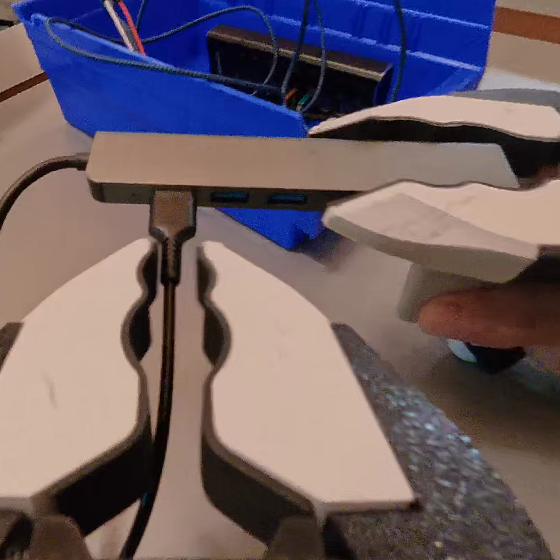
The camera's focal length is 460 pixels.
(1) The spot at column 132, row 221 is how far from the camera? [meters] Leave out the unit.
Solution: 0.323
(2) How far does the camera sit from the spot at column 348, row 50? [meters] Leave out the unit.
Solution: 0.417
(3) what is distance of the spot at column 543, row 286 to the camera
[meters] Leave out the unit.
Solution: 0.181
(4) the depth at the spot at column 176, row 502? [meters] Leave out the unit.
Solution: 0.202
